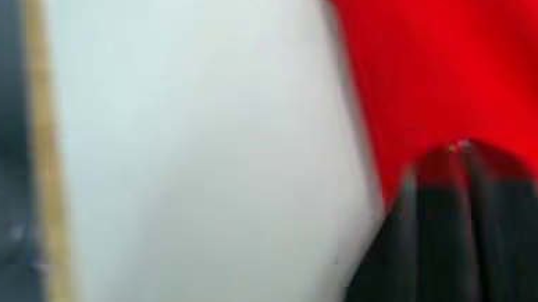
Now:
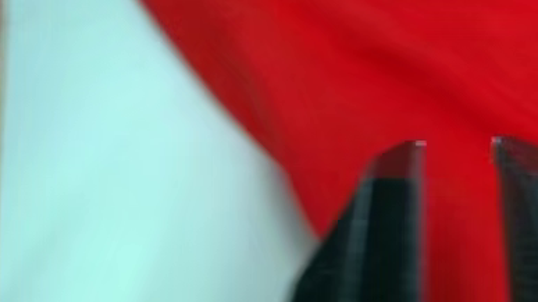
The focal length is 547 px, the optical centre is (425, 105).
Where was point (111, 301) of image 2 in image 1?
out of view
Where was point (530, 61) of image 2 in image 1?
out of view
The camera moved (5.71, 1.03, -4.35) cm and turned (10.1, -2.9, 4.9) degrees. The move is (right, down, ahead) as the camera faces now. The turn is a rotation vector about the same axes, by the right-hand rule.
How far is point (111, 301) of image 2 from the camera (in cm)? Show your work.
In image 1: out of view, so can't triangulate
Depth: about 13.7 cm
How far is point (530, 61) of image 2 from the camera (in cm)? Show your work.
In image 1: out of view, so can't triangulate
Depth: about 20.6 cm
